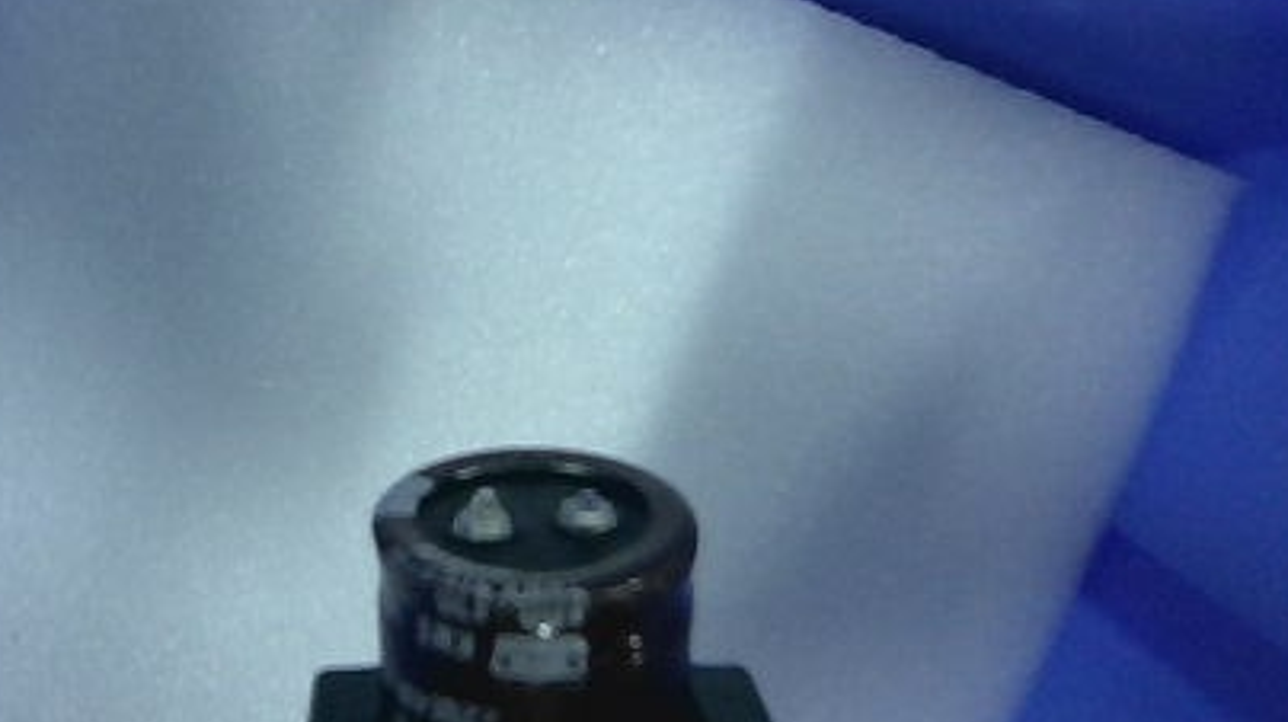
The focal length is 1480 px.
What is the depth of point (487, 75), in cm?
23.2
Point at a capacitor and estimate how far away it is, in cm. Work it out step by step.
Location: (535, 563)
Edge pixels: (385, 712), (666, 712)
Size in pixels = 666 - 385 = 281 px
Actual size ≈ 2.7 cm
Distance = focal length · actual size / size in pixels = 1480 · 2.7 / 281 = 14.2 cm
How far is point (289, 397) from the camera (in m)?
0.237
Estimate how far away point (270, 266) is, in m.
0.234
